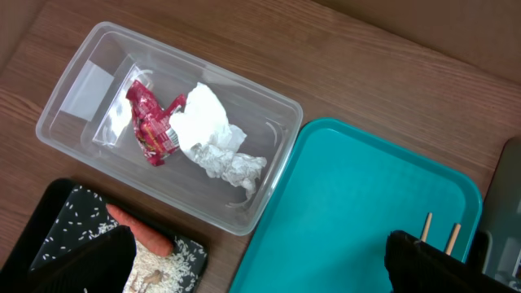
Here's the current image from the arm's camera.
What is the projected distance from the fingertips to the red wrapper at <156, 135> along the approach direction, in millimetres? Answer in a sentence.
Counting only the direction the gripper points, the red wrapper at <156, 135> is ahead of the jaw tips by 303 millimeters.
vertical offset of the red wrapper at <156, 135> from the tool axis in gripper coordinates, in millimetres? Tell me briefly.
Move the gripper 91 millimeters down.
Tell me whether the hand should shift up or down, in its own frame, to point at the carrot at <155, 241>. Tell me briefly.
Move down.
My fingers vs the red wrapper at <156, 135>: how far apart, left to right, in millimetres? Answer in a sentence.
With respect to the gripper tips, the lateral displacement of the red wrapper at <156, 135> is 163 millimeters to the left.
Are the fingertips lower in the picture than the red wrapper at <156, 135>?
Yes.
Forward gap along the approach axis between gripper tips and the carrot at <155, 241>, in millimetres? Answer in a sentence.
Along the tool axis, the carrot at <155, 241> sits beyond the tool tip by 224 millimeters.
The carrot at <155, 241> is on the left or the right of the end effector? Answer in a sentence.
In the photo, the carrot at <155, 241> is found to the left of the gripper.
